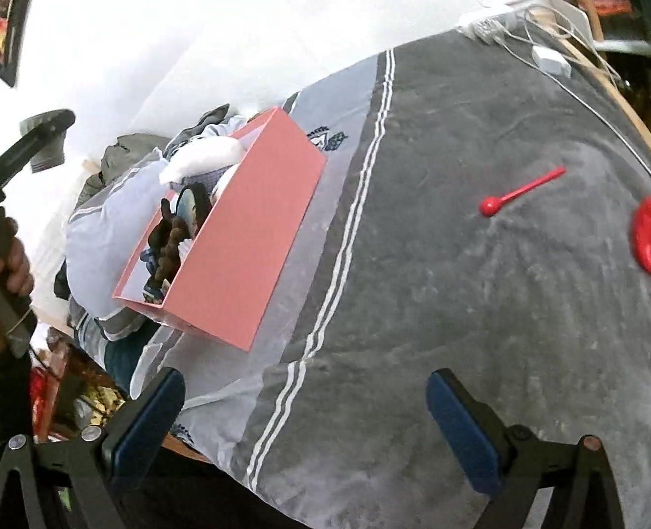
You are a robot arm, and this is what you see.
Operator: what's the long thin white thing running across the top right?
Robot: a cable
Operator: How far back from the lens is the red spoon near 490,206? Reply in plain English.
Robot: Estimated at 22.9 centimetres.
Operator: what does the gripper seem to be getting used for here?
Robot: tidying or moving things on a bed
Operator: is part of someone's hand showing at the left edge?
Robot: yes, some fingers are
